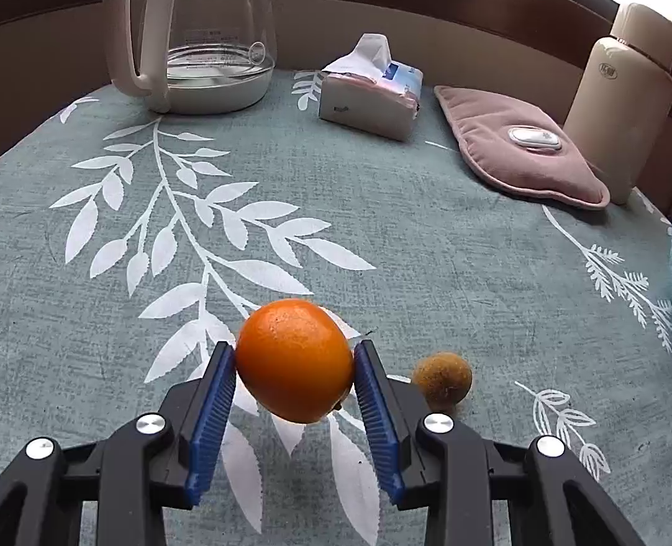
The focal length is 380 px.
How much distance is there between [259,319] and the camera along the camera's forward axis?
114mm

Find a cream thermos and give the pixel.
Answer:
[622,91]

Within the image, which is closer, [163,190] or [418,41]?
[163,190]

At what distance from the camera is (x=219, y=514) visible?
0.112 meters

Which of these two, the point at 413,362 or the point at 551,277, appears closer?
the point at 413,362

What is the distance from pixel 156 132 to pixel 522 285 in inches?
12.05

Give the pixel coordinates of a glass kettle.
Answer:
(205, 23)

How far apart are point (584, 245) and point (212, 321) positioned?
290mm

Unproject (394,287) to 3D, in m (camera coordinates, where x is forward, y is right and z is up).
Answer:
(0.210, 0.033, -0.008)

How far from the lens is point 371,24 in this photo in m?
0.474

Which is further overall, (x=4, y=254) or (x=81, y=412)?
(x=4, y=254)

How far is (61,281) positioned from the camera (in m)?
0.163

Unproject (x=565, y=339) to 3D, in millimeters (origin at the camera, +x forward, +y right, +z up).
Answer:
(202, 141, -42)

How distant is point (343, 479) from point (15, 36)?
2.457ft

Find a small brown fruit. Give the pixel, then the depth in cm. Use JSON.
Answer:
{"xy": [442, 379], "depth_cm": 14.9}

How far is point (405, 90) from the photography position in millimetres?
325

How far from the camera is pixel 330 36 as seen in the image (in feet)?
1.580

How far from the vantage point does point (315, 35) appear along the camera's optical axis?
47.8 cm

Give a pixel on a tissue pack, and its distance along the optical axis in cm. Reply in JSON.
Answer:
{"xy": [372, 91], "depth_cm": 32.3}

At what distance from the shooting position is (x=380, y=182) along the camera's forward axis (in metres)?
0.272

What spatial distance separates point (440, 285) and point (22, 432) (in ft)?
0.740
